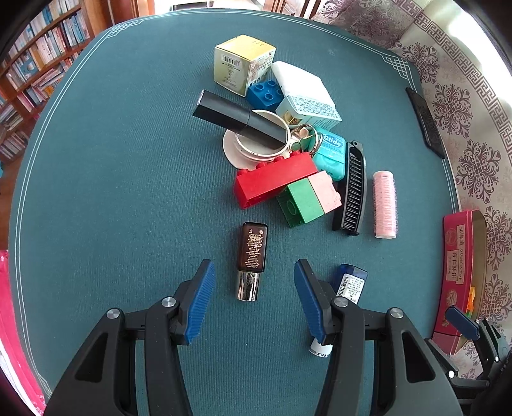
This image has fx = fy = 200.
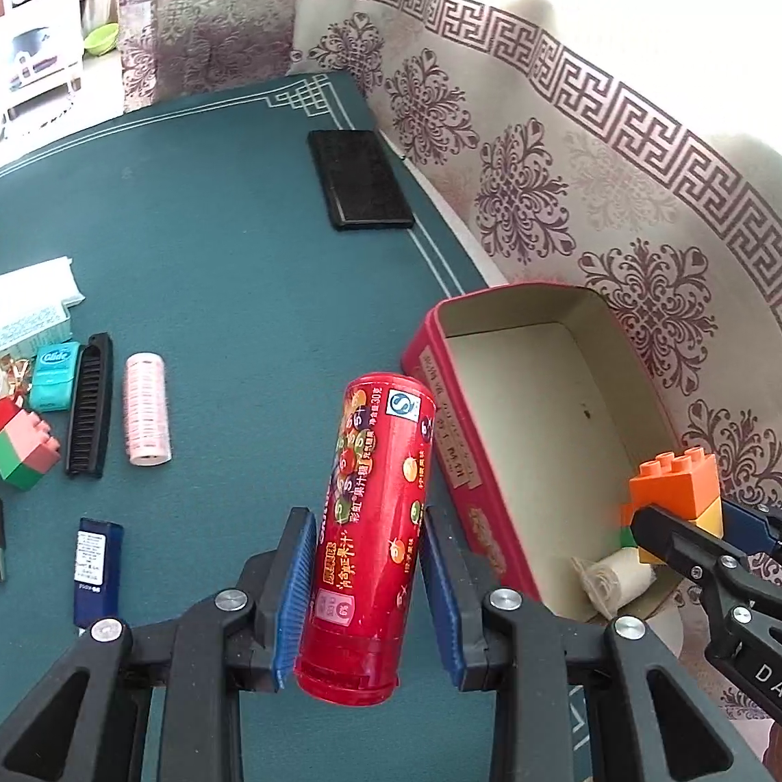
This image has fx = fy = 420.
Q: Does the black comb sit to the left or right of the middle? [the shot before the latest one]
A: Right
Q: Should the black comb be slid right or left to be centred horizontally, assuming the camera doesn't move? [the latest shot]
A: Right
